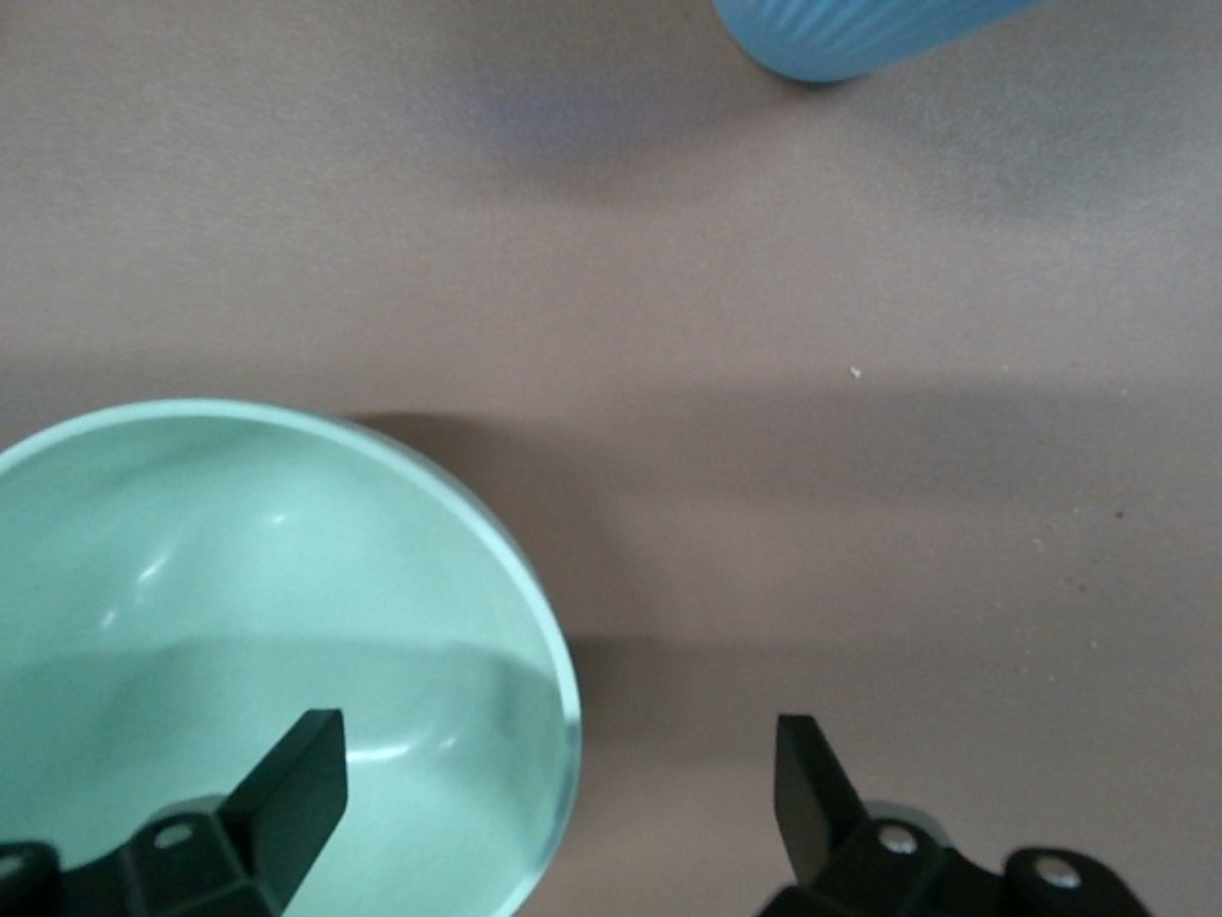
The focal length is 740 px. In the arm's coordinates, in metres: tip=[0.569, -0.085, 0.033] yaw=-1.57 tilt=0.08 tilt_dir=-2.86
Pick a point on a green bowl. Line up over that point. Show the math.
Green bowl: pixel (249, 574)
Where the gripper would land: (567, 730)
Offset right in the image ≈ -0.079 m
Offset up in the image ≈ 0.028 m
Image right, in the arm's axes = (cos(yaw), sin(yaw)) = (cos(-1.57), sin(-1.57)) = (0.001, -1.000)
Image up, in the arm's axes = (-sin(yaw), cos(yaw)) = (1.000, 0.001)
Move = offset right × image right + offset up × image up = -0.079 × (0.001, -1.000) + 0.028 × (1.000, 0.001) = (0.028, 0.079) m
New position = tip + move = (0.569, -0.085) + (0.028, 0.079) = (0.597, -0.006) m
Length of the move = √(0.028² + 0.079²) = 0.084 m
Lined up already (within 0.02 m)? 0.084 ≥ 0.02, so no
